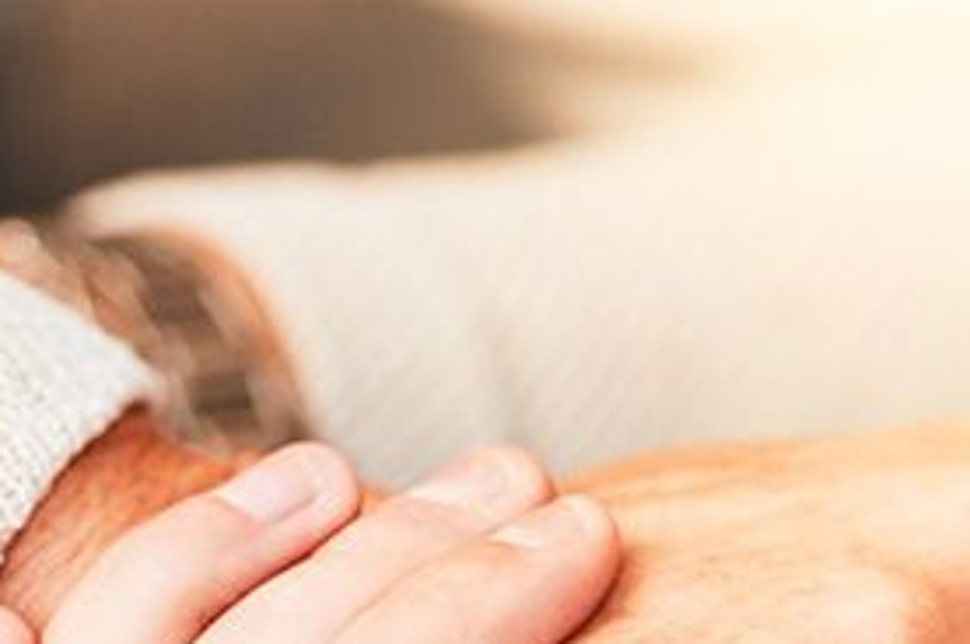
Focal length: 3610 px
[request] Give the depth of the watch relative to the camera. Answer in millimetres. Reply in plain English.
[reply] By my estimate, the watch is 473 mm from the camera.
